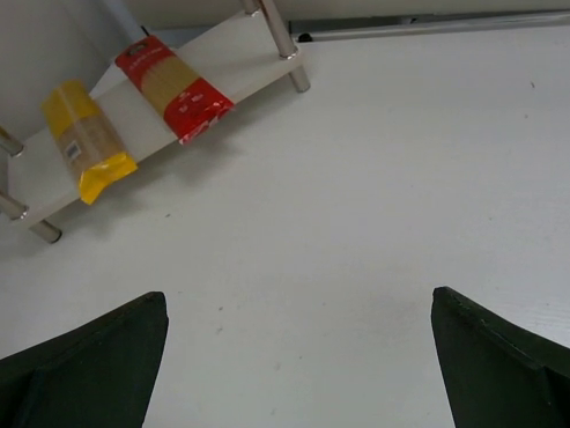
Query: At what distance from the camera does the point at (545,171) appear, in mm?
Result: 494 mm
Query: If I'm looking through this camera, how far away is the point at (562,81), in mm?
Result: 558 mm
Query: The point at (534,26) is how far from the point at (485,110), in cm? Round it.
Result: 17 cm
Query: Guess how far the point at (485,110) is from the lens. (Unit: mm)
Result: 575 mm
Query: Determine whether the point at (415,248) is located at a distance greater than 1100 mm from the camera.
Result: nope
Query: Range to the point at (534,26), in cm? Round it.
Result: 63 cm
